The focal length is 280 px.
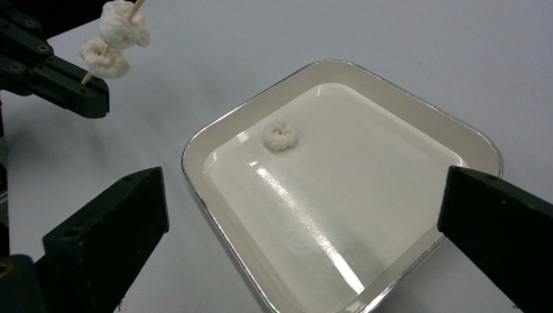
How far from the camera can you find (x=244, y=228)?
16.7 cm

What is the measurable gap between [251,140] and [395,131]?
0.334 feet

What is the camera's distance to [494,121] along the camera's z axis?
0.19m

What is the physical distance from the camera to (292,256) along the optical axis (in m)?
0.15

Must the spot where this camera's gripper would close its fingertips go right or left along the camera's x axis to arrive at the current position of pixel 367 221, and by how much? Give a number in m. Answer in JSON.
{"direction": "right", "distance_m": 0.042}

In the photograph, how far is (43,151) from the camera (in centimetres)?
24.6

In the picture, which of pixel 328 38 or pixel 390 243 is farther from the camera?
pixel 328 38

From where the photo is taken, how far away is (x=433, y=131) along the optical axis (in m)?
0.18

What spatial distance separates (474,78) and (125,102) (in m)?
0.30

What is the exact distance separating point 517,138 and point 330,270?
0.474 ft

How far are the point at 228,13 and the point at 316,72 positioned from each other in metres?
0.19

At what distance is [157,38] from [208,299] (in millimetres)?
309

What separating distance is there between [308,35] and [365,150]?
0.16 m

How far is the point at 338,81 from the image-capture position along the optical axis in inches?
9.01

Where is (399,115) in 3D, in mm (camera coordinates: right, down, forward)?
(86, -28, 197)

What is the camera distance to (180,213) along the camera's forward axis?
18.4 centimetres

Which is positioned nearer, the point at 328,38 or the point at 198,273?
the point at 198,273

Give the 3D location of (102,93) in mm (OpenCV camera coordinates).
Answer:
(-110, -40, 179)

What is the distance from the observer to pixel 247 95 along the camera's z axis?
0.25 m

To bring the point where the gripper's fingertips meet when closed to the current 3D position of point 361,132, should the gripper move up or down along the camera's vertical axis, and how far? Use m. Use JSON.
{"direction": "up", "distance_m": 0.023}

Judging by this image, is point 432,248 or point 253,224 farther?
point 253,224

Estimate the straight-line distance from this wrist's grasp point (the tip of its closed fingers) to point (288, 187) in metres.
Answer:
0.07

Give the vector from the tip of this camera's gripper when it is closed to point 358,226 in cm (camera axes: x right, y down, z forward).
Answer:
(3.7, 3.2, 4.4)

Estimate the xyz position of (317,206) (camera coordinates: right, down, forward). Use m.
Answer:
(0.025, 0.030, 0.168)

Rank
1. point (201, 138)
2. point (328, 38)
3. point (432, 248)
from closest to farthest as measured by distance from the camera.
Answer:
point (432, 248) < point (201, 138) < point (328, 38)

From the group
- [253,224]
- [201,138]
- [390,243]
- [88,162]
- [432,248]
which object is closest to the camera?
[432,248]

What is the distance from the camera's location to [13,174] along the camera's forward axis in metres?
0.23
